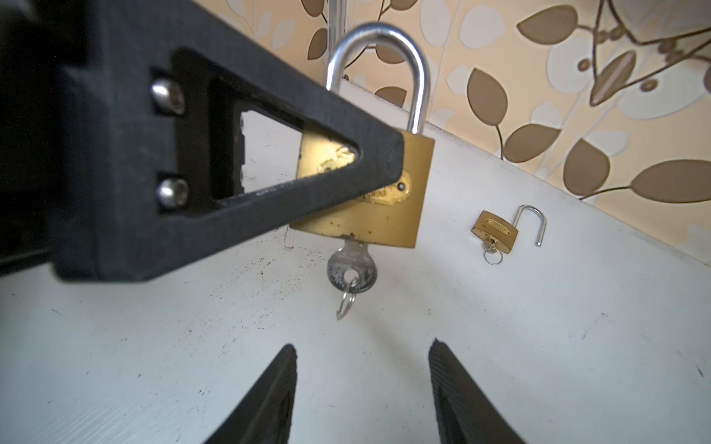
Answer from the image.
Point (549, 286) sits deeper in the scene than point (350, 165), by 25 centimeters.
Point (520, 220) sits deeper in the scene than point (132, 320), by 16 centimeters.
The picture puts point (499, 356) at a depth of 26 centimeters.
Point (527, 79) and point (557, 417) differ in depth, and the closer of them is point (557, 417).
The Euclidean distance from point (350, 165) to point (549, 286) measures 37 centimeters.
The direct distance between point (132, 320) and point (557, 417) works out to 41 centimeters.
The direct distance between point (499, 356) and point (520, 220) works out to 22 centimeters.
